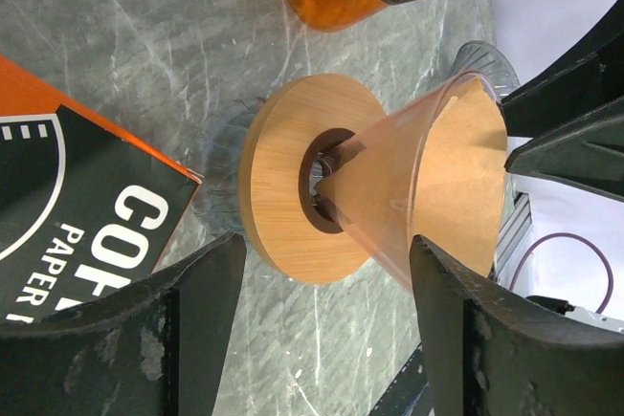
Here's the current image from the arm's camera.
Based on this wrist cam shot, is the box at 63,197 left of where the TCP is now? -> yes
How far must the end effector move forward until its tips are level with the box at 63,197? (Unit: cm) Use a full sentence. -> The remaining forward travel before the fingers are even with the box at 63,197 is 3.1 cm.
